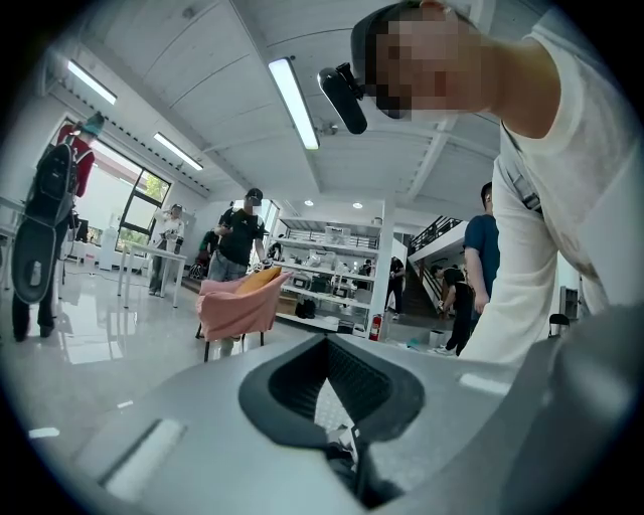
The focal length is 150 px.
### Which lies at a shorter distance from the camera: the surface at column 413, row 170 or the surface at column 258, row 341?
surface at column 258, row 341

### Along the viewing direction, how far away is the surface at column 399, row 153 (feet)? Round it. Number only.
6

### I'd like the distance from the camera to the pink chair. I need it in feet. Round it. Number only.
3

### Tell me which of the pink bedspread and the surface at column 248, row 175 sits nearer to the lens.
Not in view.

